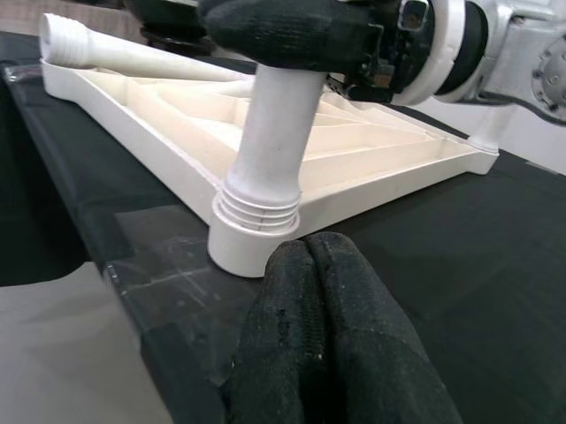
(1) Where along the depth axis is point [506, 199], counting from the camera? A rough figure will do. Tell me briefly.
Solution: The camera is separated from point [506, 199] by 46 centimeters.
(2) Where along the depth axis is the socket at [252, 252], counting from the camera? A rough figure will do. Tell me briefly.
Solution: The camera is separated from the socket at [252, 252] by 20 centimeters.
(3) Where along the depth axis is point [149, 184], counting from the camera? A rough figure will do. Tell me briefly.
Solution: The camera is separated from point [149, 184] by 28 centimeters.
(4) Where along the depth axis is point [202, 239], counting from the camera? A rough figure will do. Tell me briefly.
Solution: The camera is separated from point [202, 239] by 23 centimeters.
(5) Where along the depth axis is point [378, 30], counting from the camera? A rough figure will do. Tell me briefly.
Solution: The camera is separated from point [378, 30] by 14 centimeters.
(6) Where along the depth axis is point [185, 261], counting from the camera? A rough figure will do. Tell me briefly.
Solution: The camera is separated from point [185, 261] by 21 centimeters.
